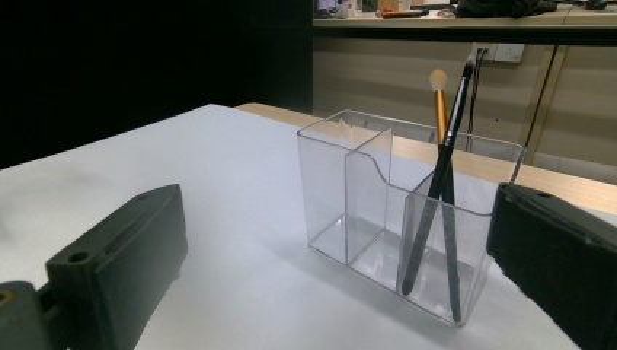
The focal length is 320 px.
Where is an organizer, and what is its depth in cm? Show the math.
Position in the image: (352, 235)
Edge pixels: (369, 279), (416, 125)
Span in the image = √((416 − 369)² + (279 − 125)²) = 161 px
Actual span ≈ 11.4 cm
Depth = focal length × actual span / span in the image = 320 × 11.4 / 161 = 22.7 cm
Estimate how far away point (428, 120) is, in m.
1.508
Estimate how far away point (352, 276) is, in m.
0.233
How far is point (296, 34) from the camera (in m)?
1.312
